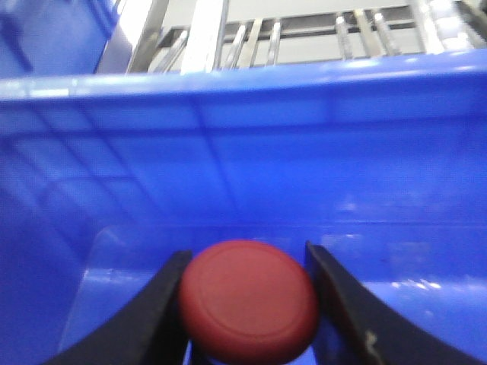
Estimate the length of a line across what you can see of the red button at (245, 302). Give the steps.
True span ≈ 3.4 cm
Edge pixels: (179, 302), (316, 302)
Apparent span = 316 - 179 = 137 px
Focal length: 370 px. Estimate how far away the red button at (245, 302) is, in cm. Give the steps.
Depth = focal length × true span / apparent span = 370 × 3.4 / 137 = 9.2 cm
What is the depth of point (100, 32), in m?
0.462
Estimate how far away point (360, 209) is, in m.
0.266
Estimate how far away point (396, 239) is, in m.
0.282
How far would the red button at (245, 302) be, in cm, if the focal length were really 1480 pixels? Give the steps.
Depth = focal length × true span / apparent span = 1480 × 3.4 / 137 = 36.7 cm
